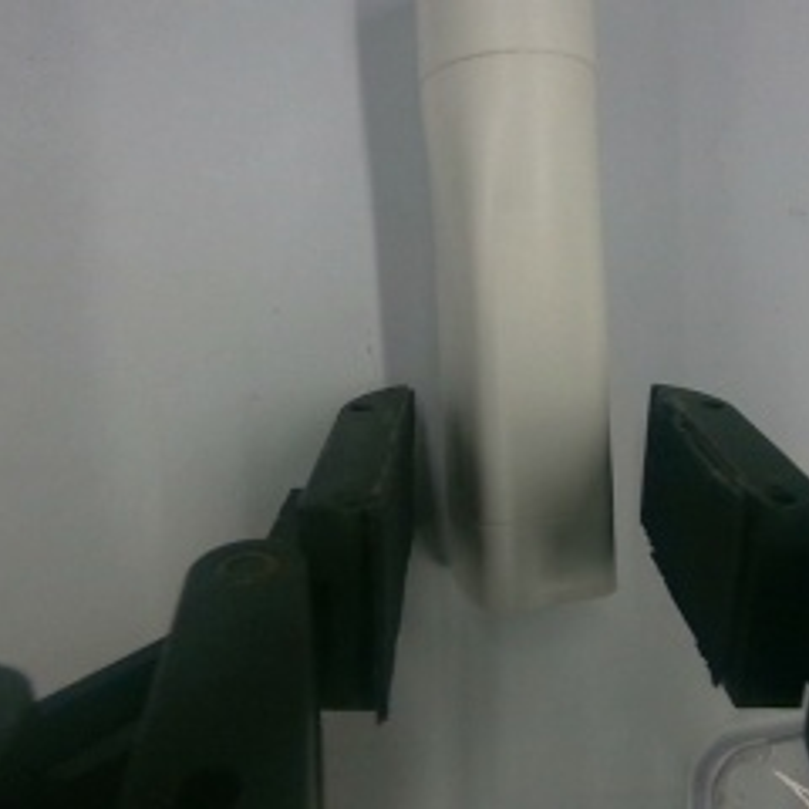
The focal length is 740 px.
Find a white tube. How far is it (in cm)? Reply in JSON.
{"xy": [507, 48], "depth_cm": 8.7}
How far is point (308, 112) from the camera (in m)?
0.105
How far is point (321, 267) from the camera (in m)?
0.106
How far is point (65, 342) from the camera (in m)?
0.097
